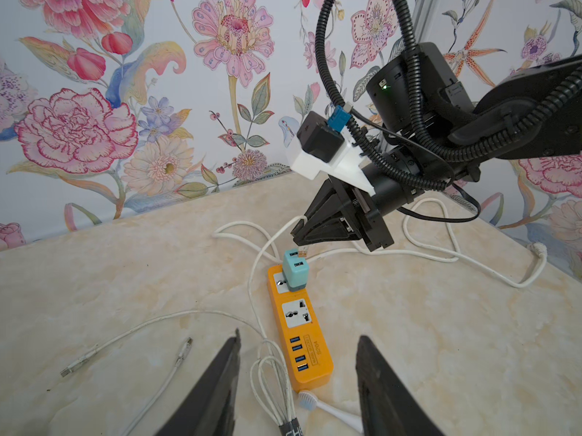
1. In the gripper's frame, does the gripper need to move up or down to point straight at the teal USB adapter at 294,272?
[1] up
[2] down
2
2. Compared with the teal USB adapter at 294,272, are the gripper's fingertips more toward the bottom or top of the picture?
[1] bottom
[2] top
1
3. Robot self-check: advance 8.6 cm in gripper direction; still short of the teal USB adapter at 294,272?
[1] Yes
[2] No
1
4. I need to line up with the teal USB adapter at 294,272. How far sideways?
left by 0.7 cm
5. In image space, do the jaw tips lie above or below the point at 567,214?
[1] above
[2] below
2
